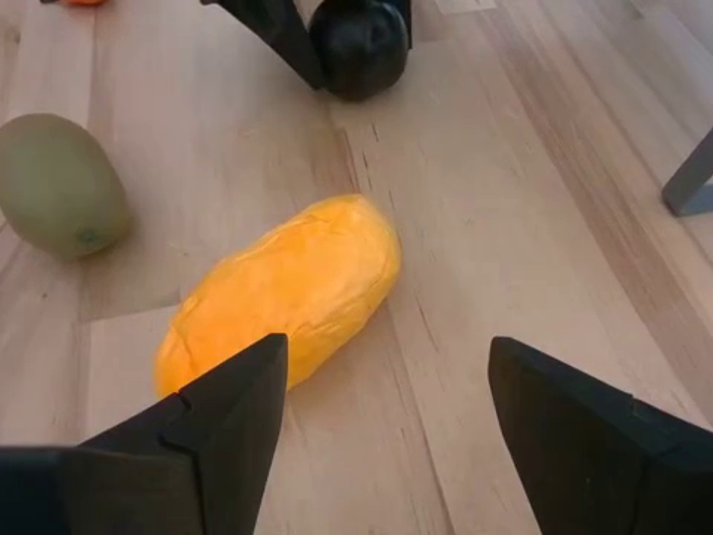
Give the depth of pixel (164, 49) relative to the camera. Give it in inches. Round it. Leave out the unit.

12

Is pixel (228, 225) in excess of 4.1 inches from the lens?

yes

What depth does the camera see pixel (329, 86) at? Give it in inches. Round it. Leave out the unit.

11

Let me know how far beyond pixel (128, 290) pixel (534, 26) sits along the viewing direction. Give it in inches. Round it. Leave out the unit.

4

Pixel (495, 254) is how far from the camera? Give it in inches. Round it. Leave out the unit.

9

i need the depth for pixel (336, 237)
Give it in inches. Round it. Leave out the unit.

7

How much is the distance from pixel (228, 225) to pixel (164, 49)? Give it in inches. Round it. Leave out the unit.

6

how far apart pixel (336, 237) and pixel (128, 290)
Give it in inches. Round it. Leave out the unit.

4

